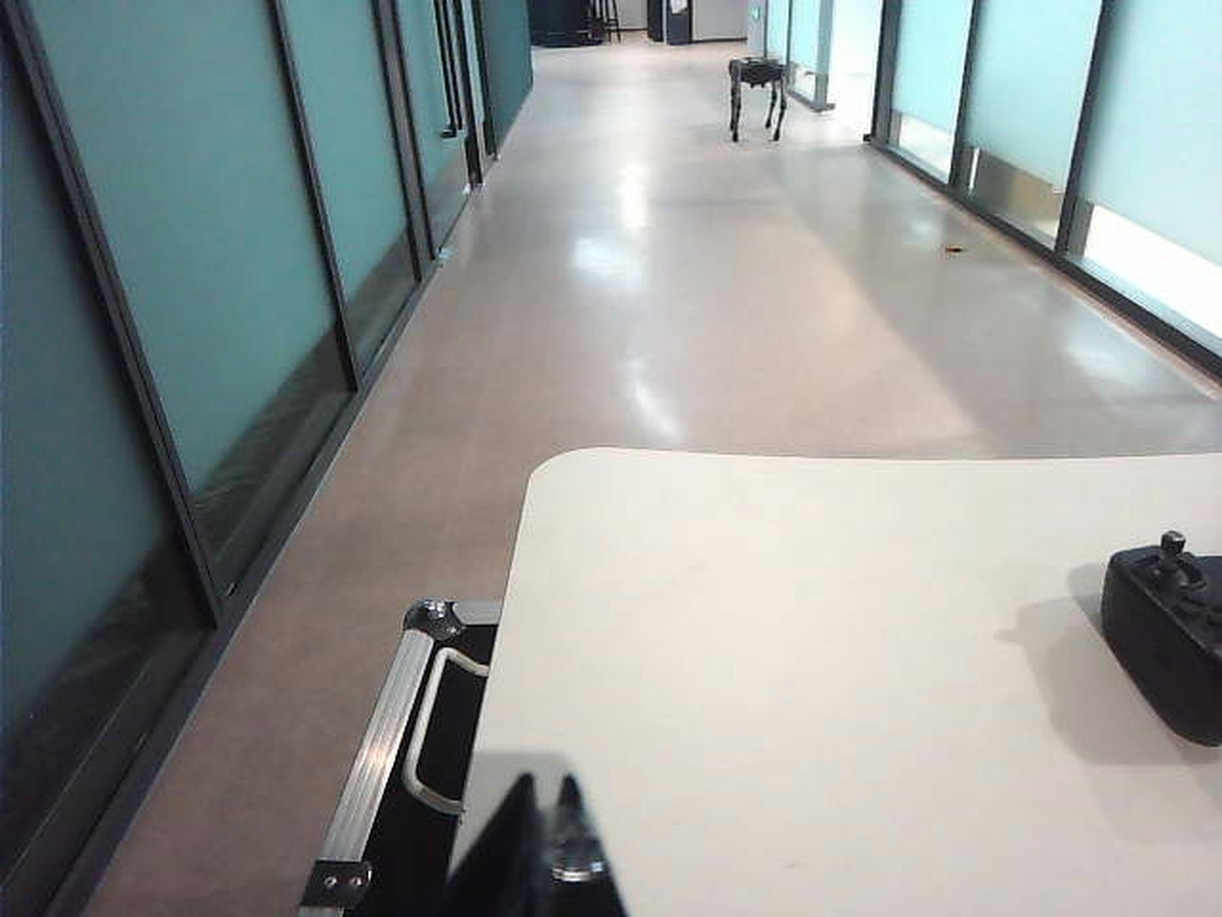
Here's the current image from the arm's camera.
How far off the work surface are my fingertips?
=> The tips are 21.0 centimeters up.
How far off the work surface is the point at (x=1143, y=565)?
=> It's 3.7 centimeters up.
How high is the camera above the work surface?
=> The camera is at 28.8 centimeters.
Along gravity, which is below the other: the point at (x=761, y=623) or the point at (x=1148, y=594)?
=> The point at (x=761, y=623) is lower.
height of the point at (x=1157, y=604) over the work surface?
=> Its height is 3.8 centimeters.
